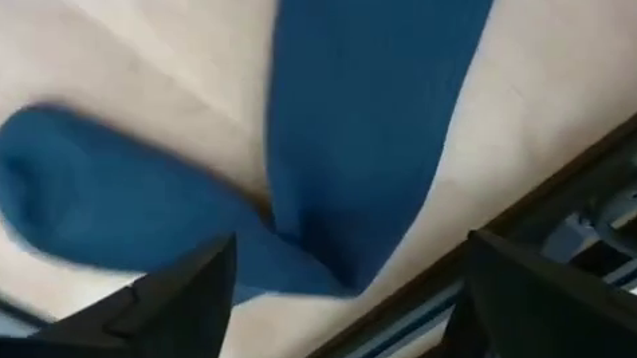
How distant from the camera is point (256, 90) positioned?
0.193m

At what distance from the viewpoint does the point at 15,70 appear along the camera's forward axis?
188 millimetres

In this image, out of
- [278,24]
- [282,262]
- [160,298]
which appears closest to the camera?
[160,298]

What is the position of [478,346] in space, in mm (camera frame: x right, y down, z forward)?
(73, 77, 200)

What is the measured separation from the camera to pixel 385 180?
201 mm

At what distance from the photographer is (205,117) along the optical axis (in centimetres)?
20.0

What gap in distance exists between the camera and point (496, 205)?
22.6cm

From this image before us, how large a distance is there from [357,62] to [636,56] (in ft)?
0.395

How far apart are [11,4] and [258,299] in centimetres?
19.4

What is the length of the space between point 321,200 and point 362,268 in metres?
0.037

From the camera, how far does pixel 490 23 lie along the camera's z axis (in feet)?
0.585

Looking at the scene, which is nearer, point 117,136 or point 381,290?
point 117,136

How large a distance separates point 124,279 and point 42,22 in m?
0.149

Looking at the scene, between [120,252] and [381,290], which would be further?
[381,290]

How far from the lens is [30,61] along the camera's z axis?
0.610ft

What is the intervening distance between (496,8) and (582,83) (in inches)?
2.16

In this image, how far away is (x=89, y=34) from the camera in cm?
18.0

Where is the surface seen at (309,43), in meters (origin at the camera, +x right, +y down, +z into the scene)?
(-0.004, -0.055, 0.176)

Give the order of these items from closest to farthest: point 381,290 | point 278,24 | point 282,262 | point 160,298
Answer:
1. point 160,298
2. point 278,24
3. point 282,262
4. point 381,290

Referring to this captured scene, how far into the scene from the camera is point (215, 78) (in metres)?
0.191

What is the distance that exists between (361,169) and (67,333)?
153mm

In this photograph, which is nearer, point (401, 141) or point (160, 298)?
point (160, 298)

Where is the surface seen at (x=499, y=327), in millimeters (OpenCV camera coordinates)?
(38, 31, 92)
